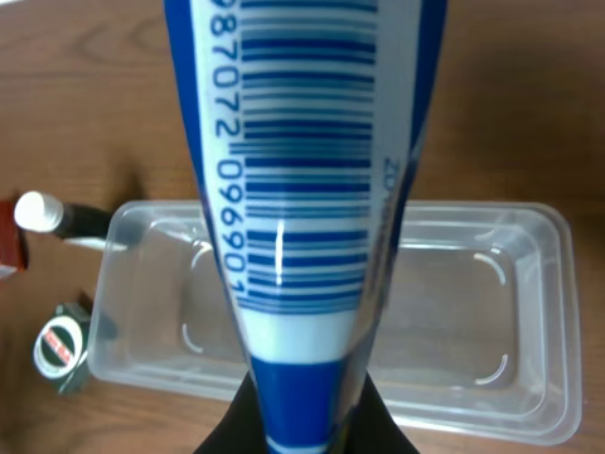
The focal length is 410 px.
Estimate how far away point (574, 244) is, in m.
0.319
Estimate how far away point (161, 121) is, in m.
0.456
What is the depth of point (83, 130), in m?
0.485
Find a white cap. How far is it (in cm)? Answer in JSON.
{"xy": [39, 208], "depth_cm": 32.6}
